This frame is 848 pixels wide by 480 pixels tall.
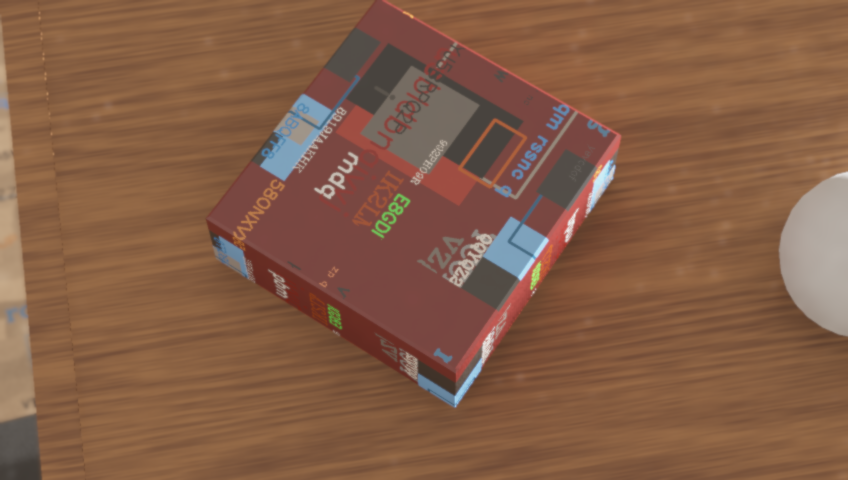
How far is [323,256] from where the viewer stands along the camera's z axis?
1.546ft

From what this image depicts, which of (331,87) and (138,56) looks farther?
(138,56)

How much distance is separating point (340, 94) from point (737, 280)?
116 mm

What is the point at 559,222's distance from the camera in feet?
1.56

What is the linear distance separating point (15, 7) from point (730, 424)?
231mm

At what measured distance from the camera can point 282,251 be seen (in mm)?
472

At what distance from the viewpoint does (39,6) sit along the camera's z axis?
533mm

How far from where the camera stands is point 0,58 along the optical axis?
2.08 m

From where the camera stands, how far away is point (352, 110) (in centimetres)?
48.8

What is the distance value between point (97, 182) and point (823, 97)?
0.662 ft

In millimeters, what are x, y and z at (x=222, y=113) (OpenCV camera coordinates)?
(-56, -35, 519)

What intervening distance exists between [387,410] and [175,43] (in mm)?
125

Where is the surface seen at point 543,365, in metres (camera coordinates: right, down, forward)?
(0.031, 0.033, 0.488)

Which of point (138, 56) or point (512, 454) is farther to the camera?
point (138, 56)

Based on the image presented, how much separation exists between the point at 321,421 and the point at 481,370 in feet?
0.14

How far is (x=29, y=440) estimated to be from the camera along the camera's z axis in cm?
97.7

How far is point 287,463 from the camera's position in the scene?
478 mm

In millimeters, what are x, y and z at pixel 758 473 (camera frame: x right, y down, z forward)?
(85, 59, 476)

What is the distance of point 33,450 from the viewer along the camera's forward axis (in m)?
0.97

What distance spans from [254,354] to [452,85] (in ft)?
0.29
